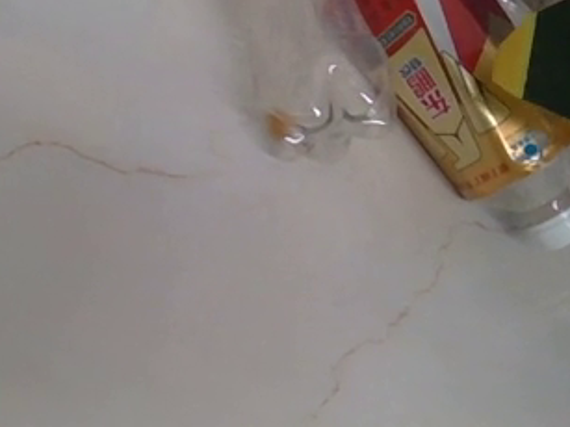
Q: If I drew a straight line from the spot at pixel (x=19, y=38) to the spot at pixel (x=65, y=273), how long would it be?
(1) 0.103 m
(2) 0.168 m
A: 1
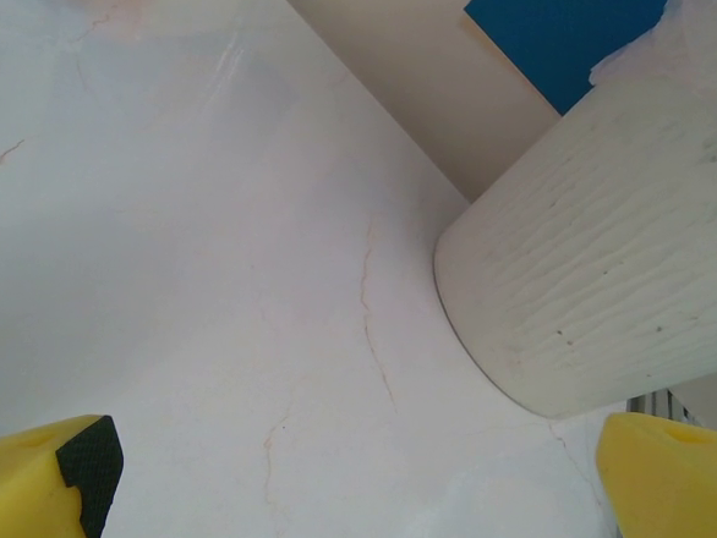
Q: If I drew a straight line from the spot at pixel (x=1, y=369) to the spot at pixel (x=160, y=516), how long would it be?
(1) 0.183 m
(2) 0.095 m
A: 2
